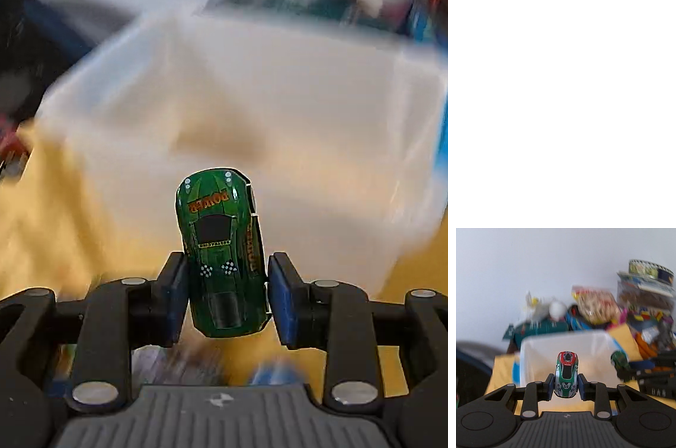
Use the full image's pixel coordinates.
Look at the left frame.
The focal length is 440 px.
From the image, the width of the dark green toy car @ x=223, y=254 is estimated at 0.023 m.
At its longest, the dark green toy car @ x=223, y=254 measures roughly 0.053 m.
